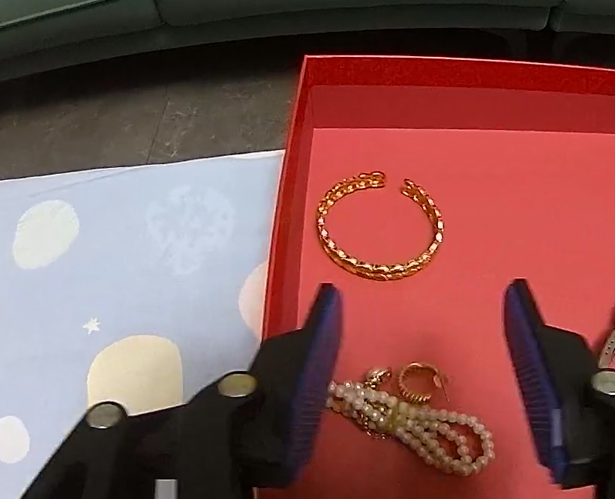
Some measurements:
From the viewpoint of this photo, pixel (x=36, y=272) is 224 mm away.
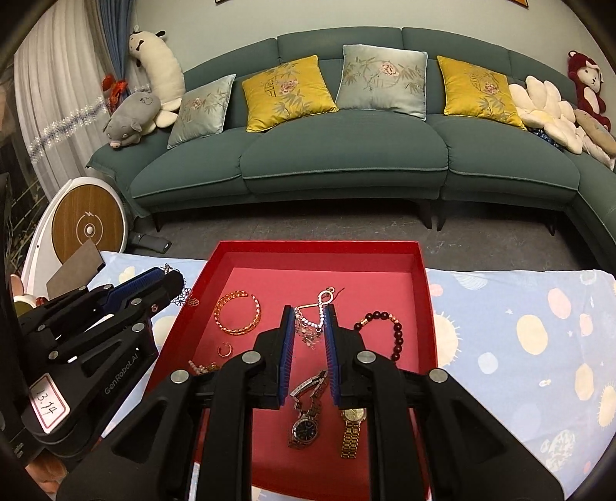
From the viewpoint of this photo, pixel (x=342, y=136) is 716 mm away.
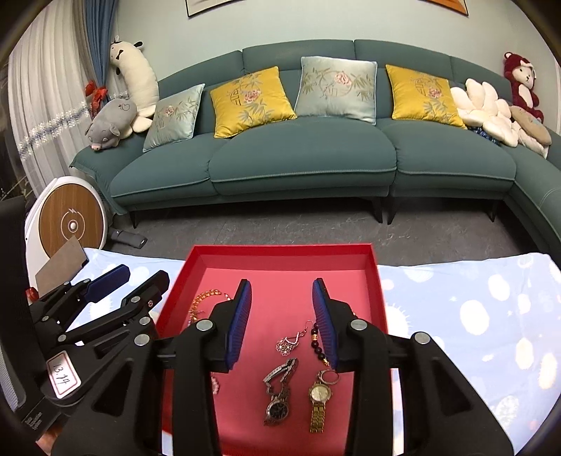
From the viewpoint of this photo, pixel (x=116, y=157) is 967 mm away.
